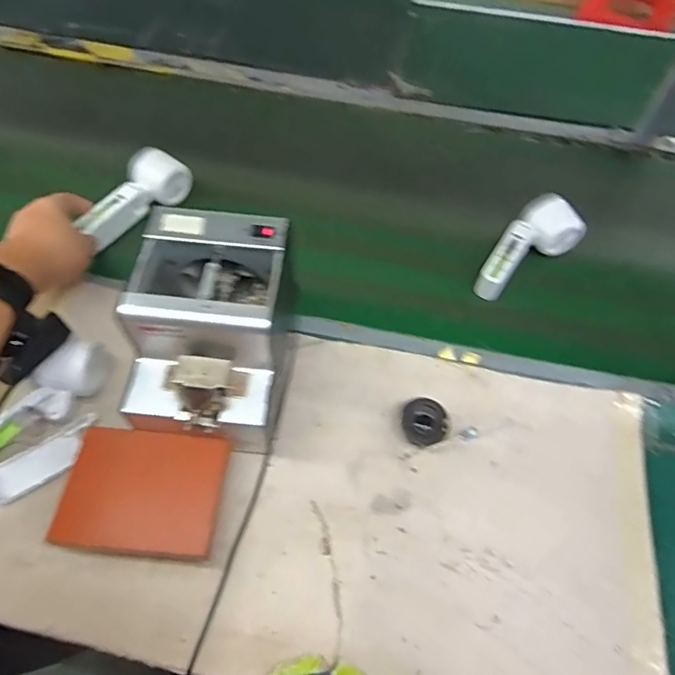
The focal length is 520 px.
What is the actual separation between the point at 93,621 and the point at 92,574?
36mm

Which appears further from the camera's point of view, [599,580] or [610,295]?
[610,295]

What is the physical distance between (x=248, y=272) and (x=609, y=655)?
0.46 metres

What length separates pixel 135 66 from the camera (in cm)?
89.2

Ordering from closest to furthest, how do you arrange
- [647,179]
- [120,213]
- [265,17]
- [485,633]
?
[485,633], [120,213], [647,179], [265,17]

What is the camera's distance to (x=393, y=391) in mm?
543

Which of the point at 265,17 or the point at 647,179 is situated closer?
the point at 647,179

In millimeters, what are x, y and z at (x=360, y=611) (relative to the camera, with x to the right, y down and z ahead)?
(20, 230, 441)

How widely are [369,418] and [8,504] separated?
0.34 m

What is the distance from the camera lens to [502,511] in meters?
0.49

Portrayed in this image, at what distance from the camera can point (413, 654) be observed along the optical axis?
0.43 meters

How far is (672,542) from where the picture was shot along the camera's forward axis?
1.629ft

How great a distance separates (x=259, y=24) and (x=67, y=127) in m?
0.41

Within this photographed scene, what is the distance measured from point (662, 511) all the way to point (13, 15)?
163.0 cm

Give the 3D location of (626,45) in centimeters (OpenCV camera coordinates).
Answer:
(57.2, -57.9, 103.6)

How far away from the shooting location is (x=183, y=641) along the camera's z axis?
1.380ft

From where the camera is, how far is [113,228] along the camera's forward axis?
2.108 feet

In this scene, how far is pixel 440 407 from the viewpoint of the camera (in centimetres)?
52.8

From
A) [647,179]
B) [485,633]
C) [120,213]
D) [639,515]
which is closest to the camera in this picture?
[485,633]

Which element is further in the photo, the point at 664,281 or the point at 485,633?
the point at 664,281

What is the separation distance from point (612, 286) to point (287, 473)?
47.5 cm

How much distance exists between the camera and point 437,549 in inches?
18.67

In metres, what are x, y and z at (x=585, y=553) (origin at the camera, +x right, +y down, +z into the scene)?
(0.223, 0.194, 0.471)
